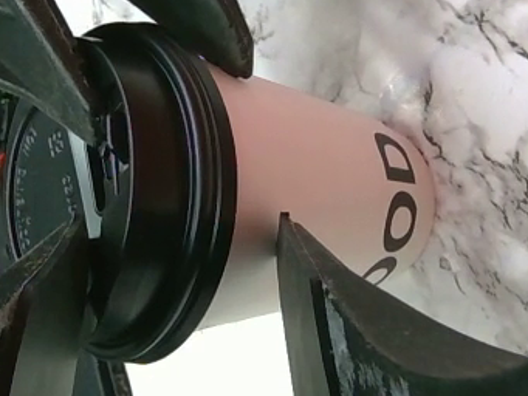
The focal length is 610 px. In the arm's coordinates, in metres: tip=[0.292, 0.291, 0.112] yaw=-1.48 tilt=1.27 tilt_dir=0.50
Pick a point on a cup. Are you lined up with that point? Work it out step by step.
Cup: pixel (313, 170)
Going straight down, the gripper lands at: (388, 246)
Offset right in the picture ≈ 0.014 m (as if seen from straight overhead; perspective puts the point's pixel left of the landing spot)
Offset up in the picture ≈ 0.019 m
Picture right, in the arm's axes = (cos(yaw), sin(yaw)) = (cos(-1.48), sin(-1.48)) = (0.091, -0.996)
Picture up, in the arm's axes = (-sin(yaw), cos(yaw)) = (0.996, 0.091)
Move = offset right × picture right + offset up × picture up = 0.014 × (0.091, -0.996) + 0.019 × (0.996, 0.091) = (0.020, -0.012) m
New position = tip + move = (0.292, 0.291) + (0.020, -0.012) = (0.312, 0.279) m
Length of the move = √(0.020² + (-0.012)²) = 0.023 m
Lined up (within 0.02 m)? 0.023 ≥ 0.02, so no
